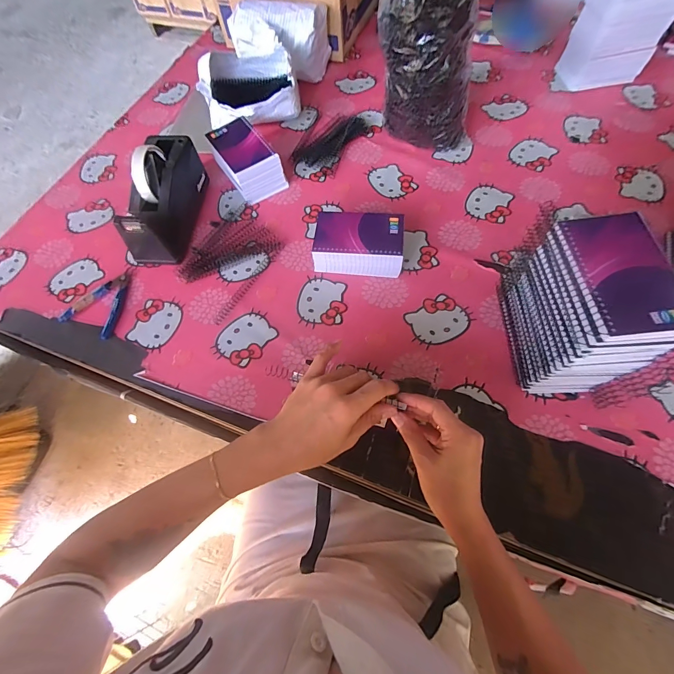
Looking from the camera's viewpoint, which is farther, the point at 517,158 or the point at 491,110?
the point at 491,110

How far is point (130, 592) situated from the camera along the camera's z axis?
3.563 feet

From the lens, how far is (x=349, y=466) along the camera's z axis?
0.435 metres

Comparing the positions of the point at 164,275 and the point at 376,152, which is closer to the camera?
the point at 164,275

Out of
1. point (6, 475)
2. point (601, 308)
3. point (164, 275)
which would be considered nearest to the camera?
point (601, 308)

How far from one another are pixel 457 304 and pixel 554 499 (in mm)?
274

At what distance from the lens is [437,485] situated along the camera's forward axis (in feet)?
1.143

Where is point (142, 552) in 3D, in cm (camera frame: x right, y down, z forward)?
(-18.3, 20.3, 33.6)

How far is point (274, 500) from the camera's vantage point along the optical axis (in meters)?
0.595

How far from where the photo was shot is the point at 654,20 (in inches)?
25.61

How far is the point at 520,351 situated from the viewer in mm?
463

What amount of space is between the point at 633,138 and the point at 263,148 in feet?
2.263

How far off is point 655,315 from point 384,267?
31.2 cm

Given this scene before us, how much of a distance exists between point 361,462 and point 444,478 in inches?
4.66

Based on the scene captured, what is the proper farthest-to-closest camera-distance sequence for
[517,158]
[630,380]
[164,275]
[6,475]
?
[6,475], [517,158], [164,275], [630,380]

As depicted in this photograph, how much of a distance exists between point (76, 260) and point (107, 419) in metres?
1.011

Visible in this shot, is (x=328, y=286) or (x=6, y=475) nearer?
(x=328, y=286)

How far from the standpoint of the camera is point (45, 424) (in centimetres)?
141.2

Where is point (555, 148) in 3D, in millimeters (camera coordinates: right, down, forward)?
(405, -350, 664)

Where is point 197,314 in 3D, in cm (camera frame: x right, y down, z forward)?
(-21.4, -3.5, 54.9)

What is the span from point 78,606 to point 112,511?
0.088m

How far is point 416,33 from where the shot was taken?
0.497 m

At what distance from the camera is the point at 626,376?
390mm
